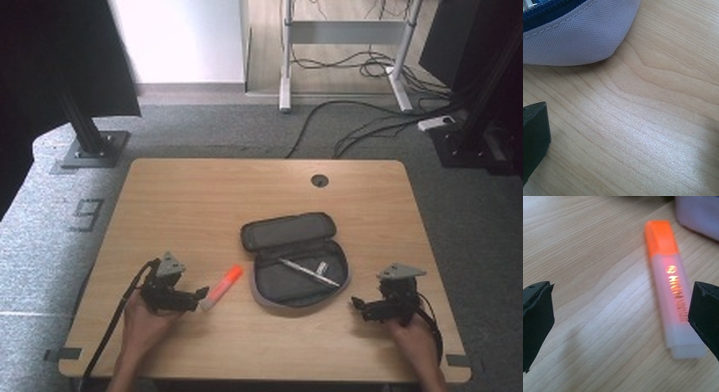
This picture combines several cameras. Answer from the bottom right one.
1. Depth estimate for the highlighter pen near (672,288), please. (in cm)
Roughly 13.1 centimetres.
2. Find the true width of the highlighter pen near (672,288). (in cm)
About 2.5 centimetres, judging by the image.
